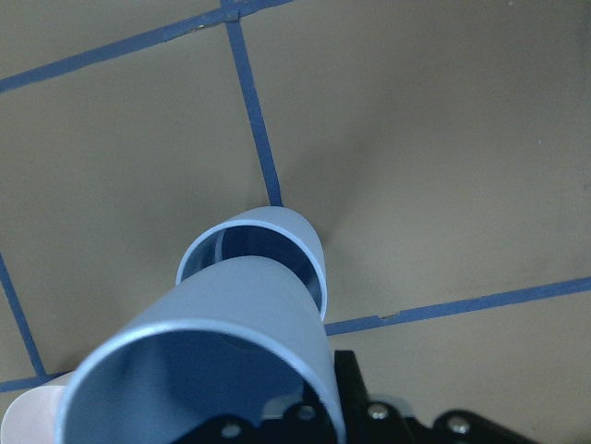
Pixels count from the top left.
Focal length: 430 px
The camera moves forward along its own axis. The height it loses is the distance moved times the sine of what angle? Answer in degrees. approx. 75°
